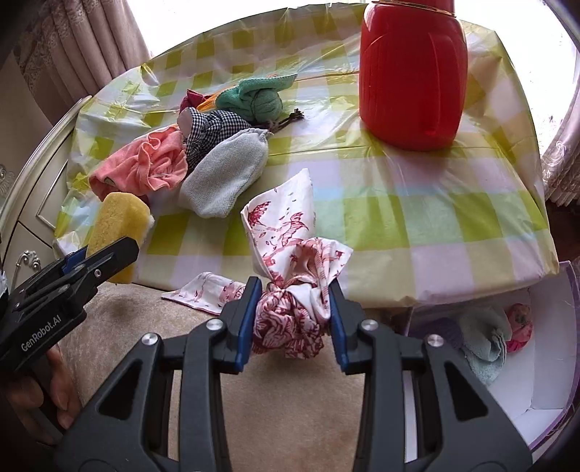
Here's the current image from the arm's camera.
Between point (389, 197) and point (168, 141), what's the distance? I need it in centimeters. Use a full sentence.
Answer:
Going straight from point (389, 197) to point (168, 141) covers 24.8 cm.
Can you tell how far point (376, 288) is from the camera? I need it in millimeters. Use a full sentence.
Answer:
Point (376, 288) lies at roughly 159 mm from the camera.
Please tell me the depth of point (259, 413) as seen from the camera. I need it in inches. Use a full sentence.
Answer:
From the lens, point (259, 413) is about 3.6 in away.
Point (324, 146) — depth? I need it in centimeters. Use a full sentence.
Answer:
The range from the camera to point (324, 146) is 25.5 cm.
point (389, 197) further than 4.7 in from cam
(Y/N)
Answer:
Y
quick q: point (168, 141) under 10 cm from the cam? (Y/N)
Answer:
N
